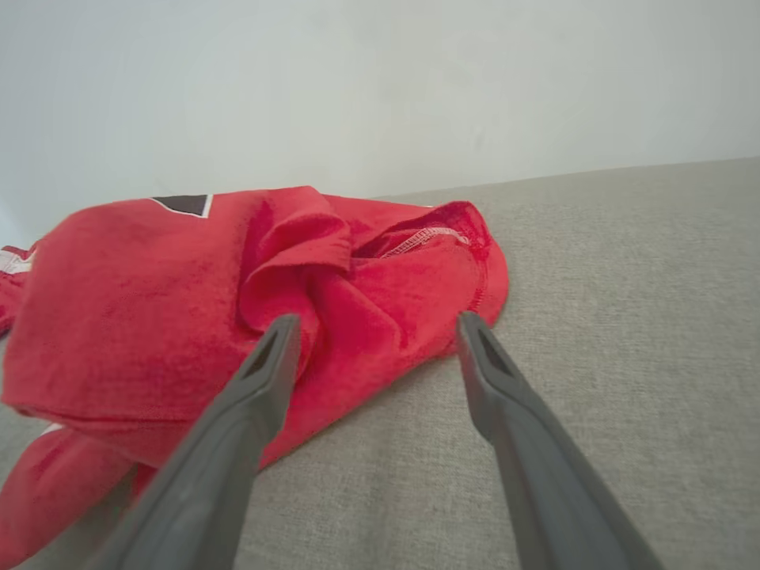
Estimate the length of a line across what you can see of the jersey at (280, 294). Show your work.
Physical span ≈ 23.7 cm
Edge pixels: (7, 405), (481, 214)
Span in the image = √((481 − 7)² + (405 − 214)²) = 511 px
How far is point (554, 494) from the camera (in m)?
0.064
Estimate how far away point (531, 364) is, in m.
0.179
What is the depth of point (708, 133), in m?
0.431
